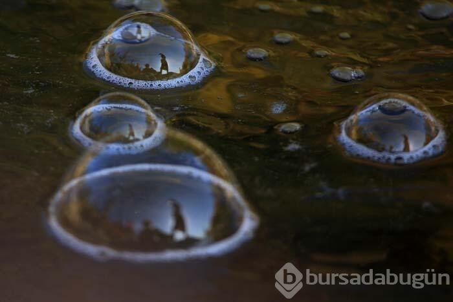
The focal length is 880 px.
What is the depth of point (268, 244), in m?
0.204
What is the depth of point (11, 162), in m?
0.222
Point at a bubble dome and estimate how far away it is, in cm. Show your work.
Location: (152, 204)
Opposite edges: (49, 205), (247, 204)
Span in the image = √((247 − 49)² + (205 − 204)²) = 198 px
Real span ≈ 4.6 cm
Depth = focal length × real span ÷ span in the image = 880 × 4.6 ÷ 198 = 20.4 cm
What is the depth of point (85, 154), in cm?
22.4
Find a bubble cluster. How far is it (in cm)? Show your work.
Location: (149, 53)
Opposite edges: (89, 50), (213, 63)
Span in the image = √((213 − 89)² + (63 − 50)²) = 125 px
Real span ≈ 3.7 cm
Depth = focal length × real span ÷ span in the image = 880 × 3.7 ÷ 125 = 26.0 cm
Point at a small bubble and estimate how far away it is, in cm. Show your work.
Location: (118, 122)
Opposite edges: (74, 122), (163, 123)
Span in the image = √((163 − 74)² + (123 − 122)²) = 89 px
Real span ≈ 2.3 cm
Depth = focal length × real span ÷ span in the image = 880 × 2.3 ÷ 89 = 22.7 cm
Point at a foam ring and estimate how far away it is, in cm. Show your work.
Location: (162, 255)
Opposite edges: (47, 222), (257, 222)
Span in the image = 257 − 47 = 210 px
Real span ≈ 4.8 cm
Depth = focal length × real span ÷ span in the image = 880 × 4.8 ÷ 210 = 20.1 cm
